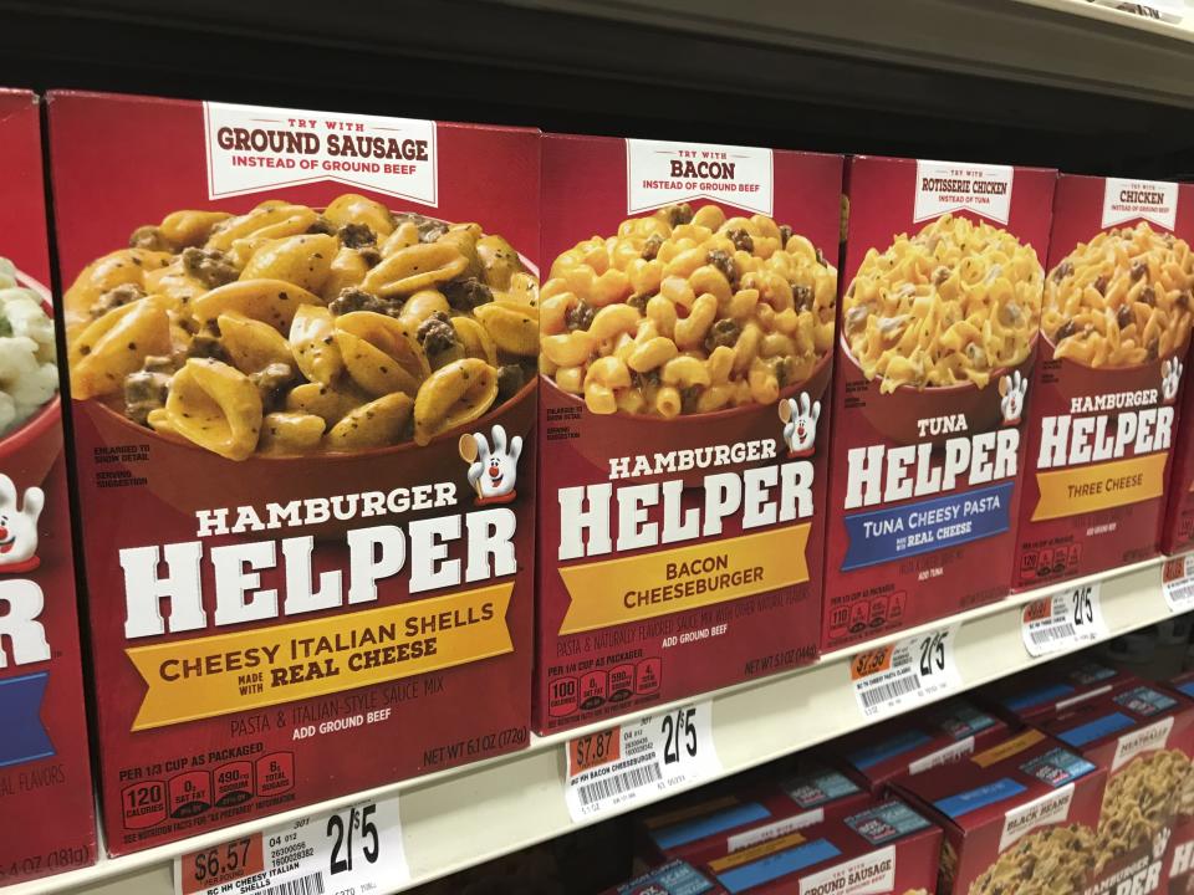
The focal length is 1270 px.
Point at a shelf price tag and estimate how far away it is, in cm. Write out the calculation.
Position in the image: (639, 761)
Edges: (564, 792), (712, 731)
Apparent size = √((712 - 564)² + (792 - 731)²) = 160 px
Physical size ≈ 5.3 cm
Depth = focal length · physical size / apparent size = 1270 · 5.3 / 160 = 42.1 cm
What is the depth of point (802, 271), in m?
0.422
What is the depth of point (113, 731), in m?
0.336
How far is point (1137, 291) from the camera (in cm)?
52.2
